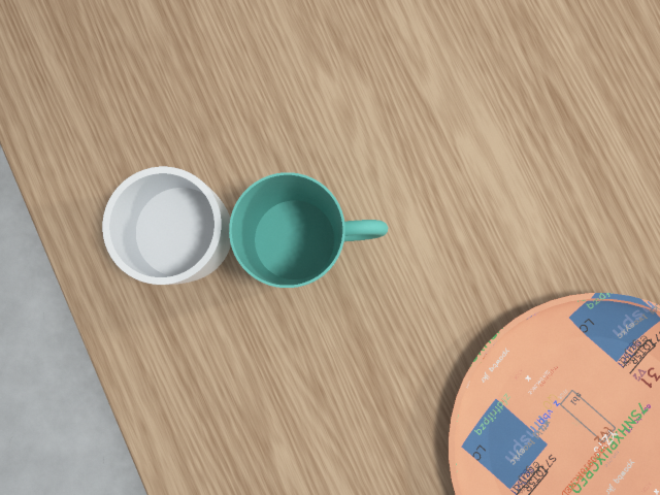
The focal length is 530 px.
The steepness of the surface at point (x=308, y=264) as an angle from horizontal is 0°.
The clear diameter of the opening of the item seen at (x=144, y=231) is 7 centimetres.
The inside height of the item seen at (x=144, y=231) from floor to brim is 5 centimetres.
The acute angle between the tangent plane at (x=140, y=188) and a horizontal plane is 89°.
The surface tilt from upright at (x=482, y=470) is 70°.
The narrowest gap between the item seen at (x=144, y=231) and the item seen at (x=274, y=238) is 1 centimetre.
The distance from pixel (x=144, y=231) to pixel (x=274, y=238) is 10 centimetres.
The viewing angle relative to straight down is 4°.
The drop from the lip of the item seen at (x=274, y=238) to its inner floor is 7 centimetres.
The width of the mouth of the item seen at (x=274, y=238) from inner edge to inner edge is 7 centimetres.
